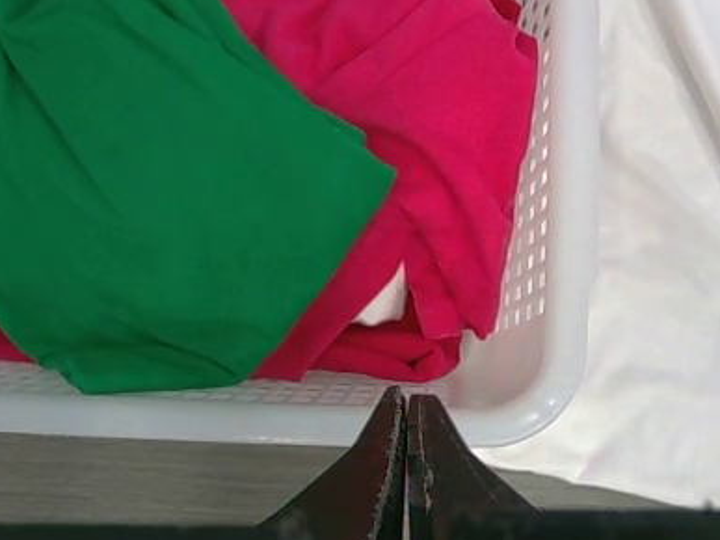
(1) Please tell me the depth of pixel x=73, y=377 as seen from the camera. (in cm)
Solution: 28.9 cm
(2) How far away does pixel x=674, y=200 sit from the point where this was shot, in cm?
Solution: 36.5 cm
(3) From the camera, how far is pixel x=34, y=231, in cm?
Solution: 31.7 cm
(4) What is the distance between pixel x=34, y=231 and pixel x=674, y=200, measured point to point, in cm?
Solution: 30.1 cm
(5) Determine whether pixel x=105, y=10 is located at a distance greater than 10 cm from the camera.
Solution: Yep
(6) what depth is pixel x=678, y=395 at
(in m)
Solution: 0.343 m
